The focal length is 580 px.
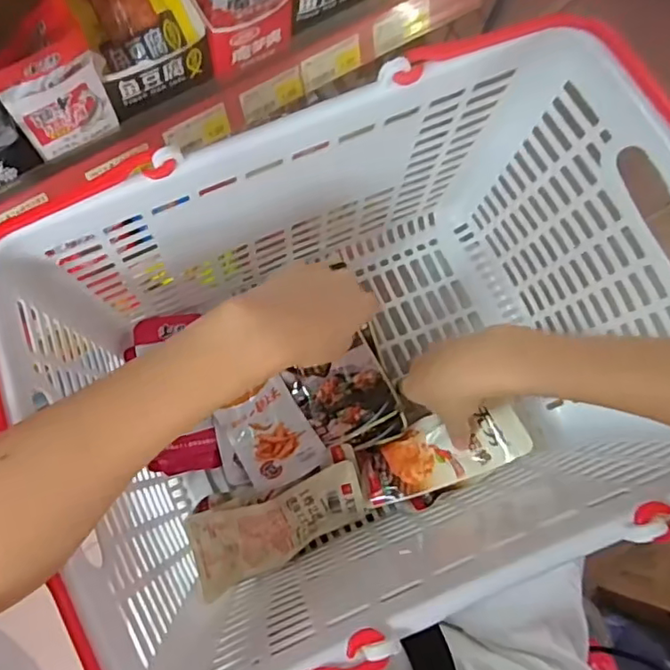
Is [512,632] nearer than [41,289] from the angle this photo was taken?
No

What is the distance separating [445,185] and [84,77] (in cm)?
32.2

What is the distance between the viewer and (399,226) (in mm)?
586

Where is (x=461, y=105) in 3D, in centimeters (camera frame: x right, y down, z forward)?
(8.7, -16.6, 43.7)

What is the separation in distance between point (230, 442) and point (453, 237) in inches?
11.53

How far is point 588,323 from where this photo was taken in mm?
506

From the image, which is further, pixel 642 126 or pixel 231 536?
pixel 231 536

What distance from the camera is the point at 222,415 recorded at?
503mm

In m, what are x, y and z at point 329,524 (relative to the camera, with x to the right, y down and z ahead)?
(-0.008, 0.161, 0.502)

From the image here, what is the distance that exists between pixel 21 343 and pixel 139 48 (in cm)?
26.7

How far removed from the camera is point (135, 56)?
0.457 m

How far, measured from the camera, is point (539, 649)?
0.494m

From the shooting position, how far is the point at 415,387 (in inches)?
18.53

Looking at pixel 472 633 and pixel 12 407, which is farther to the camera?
pixel 472 633

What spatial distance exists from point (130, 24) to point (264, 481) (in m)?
0.388

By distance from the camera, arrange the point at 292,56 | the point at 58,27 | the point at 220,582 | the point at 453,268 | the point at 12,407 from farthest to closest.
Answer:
the point at 453,268, the point at 292,56, the point at 220,582, the point at 58,27, the point at 12,407

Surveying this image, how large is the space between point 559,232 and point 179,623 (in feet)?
1.350

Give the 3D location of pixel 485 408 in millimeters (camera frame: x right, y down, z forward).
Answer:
(121, 61, 511)

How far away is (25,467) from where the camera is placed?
0.269 metres

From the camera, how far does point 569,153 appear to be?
1.491 ft

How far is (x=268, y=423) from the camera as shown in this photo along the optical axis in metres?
0.506

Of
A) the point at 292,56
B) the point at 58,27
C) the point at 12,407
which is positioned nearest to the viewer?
the point at 12,407
